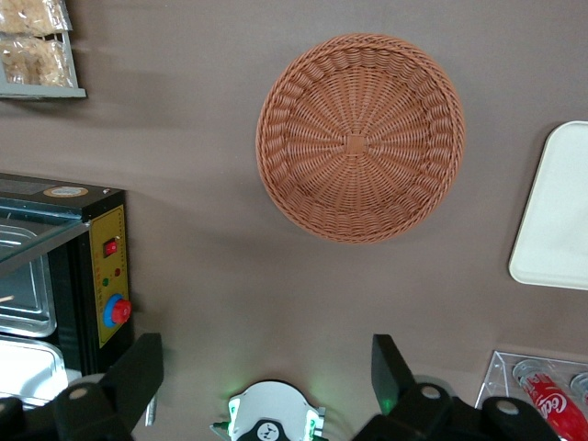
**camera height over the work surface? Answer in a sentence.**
The camera is at 0.575 metres.

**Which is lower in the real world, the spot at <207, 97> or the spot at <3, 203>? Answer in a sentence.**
It's the spot at <207, 97>.

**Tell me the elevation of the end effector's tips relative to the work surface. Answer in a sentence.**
The tips are 0.440 metres up.

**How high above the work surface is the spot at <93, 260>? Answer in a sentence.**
Its height is 0.110 metres.

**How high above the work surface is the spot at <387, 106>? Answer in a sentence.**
It's 0.016 metres up.

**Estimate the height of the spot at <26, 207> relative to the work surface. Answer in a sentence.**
Its height is 0.125 metres.

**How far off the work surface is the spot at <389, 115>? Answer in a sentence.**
It's 0.017 metres up.

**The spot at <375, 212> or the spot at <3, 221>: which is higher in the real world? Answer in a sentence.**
It's the spot at <3, 221>.

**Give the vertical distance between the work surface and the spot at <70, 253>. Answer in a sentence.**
Its height is 0.137 metres.

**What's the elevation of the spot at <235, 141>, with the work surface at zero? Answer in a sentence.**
Its height is 0.000 metres.

